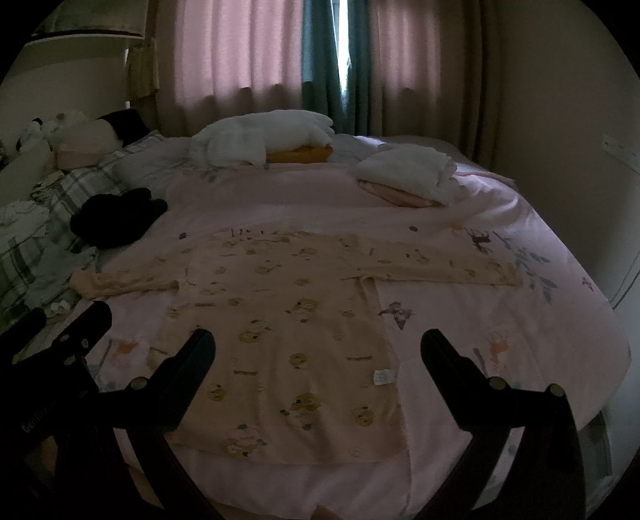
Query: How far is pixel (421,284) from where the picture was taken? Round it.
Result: Roughly 43 centimeters from the viewpoint.
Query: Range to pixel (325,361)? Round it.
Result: Close to 30 centimeters.
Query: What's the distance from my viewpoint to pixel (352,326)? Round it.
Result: The depth is 35 centimeters.
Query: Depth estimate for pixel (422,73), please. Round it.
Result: Close to 148 centimeters.
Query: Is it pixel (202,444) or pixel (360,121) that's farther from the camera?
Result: The farther one is pixel (360,121).
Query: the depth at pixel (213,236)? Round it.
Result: 57 centimeters from the camera.
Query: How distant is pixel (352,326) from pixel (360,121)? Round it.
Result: Close to 187 centimeters.
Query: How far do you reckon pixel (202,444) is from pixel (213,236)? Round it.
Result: approx 48 centimeters
